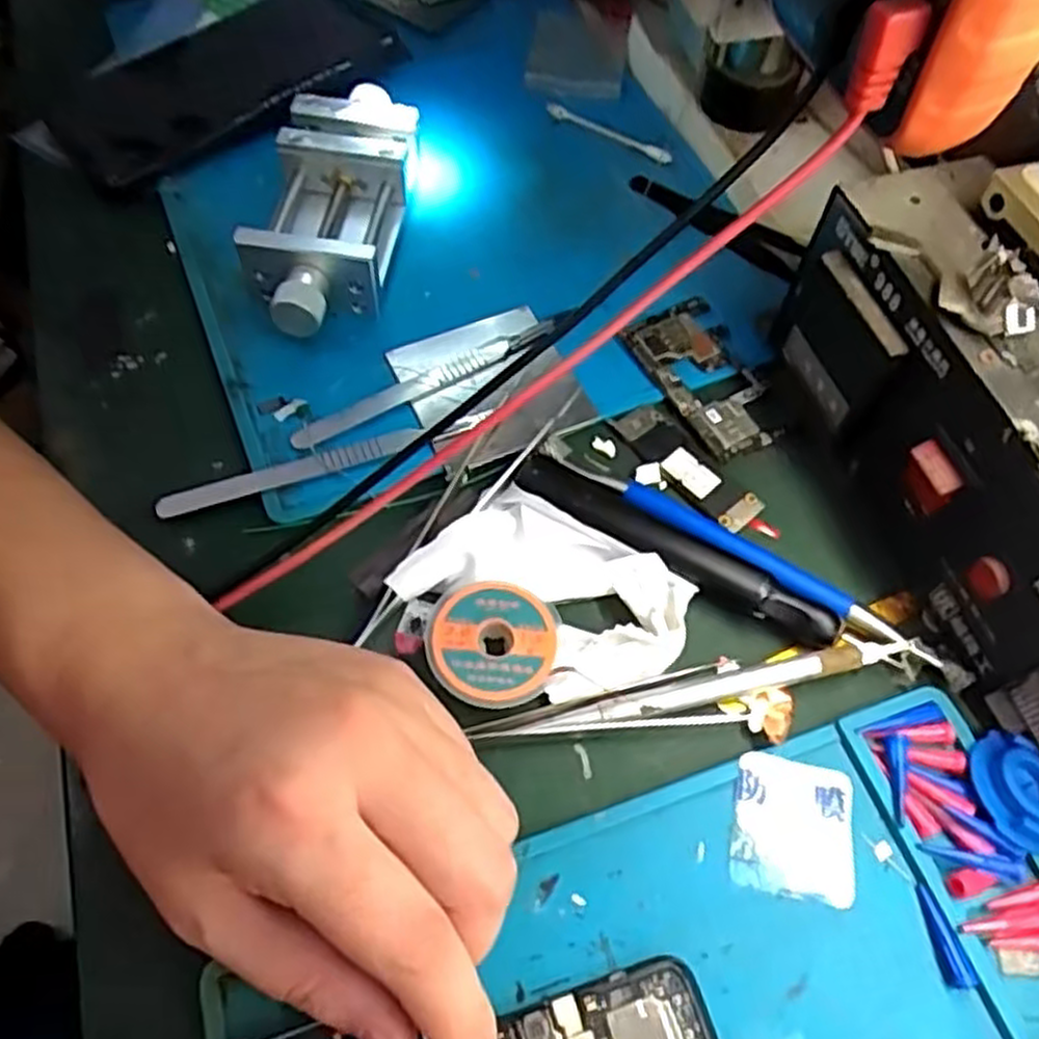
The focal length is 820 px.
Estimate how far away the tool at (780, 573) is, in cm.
29.5
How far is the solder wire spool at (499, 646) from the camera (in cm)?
27.5
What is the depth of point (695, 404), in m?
0.34
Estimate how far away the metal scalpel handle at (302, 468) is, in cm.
31.2
